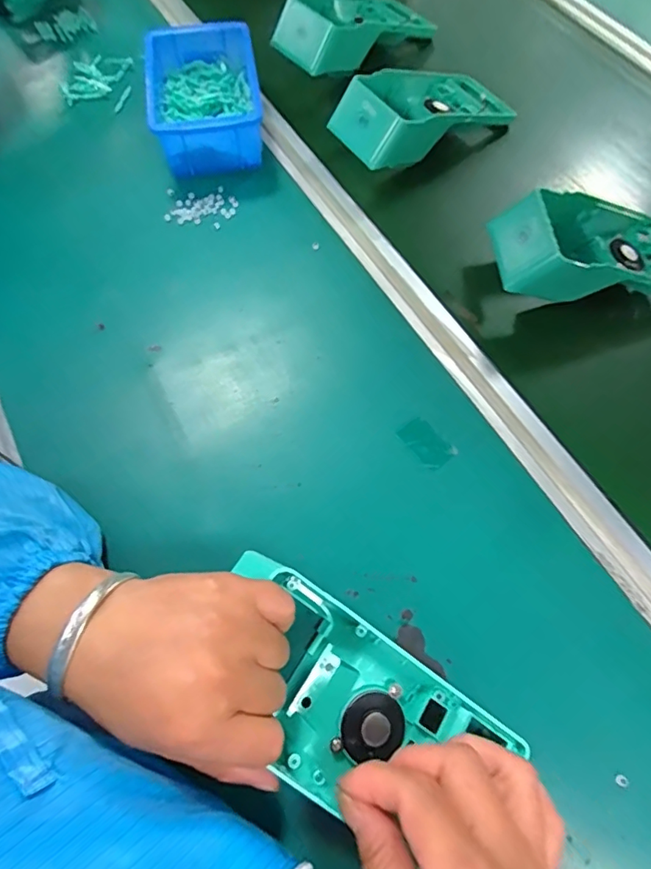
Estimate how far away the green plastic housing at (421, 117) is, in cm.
47.2
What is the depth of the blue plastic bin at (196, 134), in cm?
46.0
